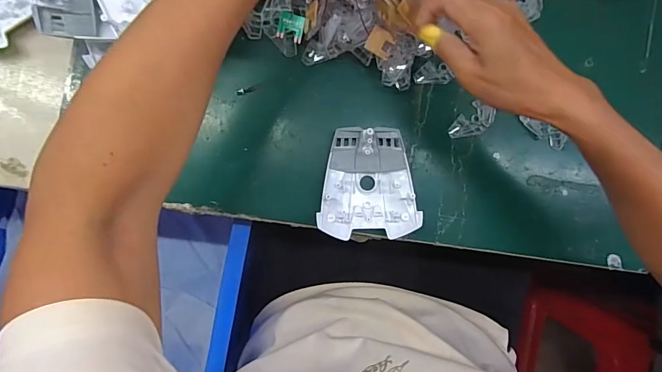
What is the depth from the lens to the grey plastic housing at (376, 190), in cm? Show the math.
Opposite edges: (346, 127), (346, 241)
Physical size across the line of sight ≈ 11.5 cm
Apparent size = 241 - 127 = 114 px
Focal length ≈ 390 px
Distance = focal length * physical size / apparent size = 390 * 11.5 / 114 = 39.3 cm
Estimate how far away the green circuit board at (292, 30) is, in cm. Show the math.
Opposite edges: (302, 16), (295, 43)
Physical size across the line of sight ≈ 2.8 cm
Apparent size = sqrt((302 - 295)^2 + (43 - 16)^2) = 28 px
Distance = focal length * physical size / apparent size = 390 * 2.8 / 28 = 39.0 cm
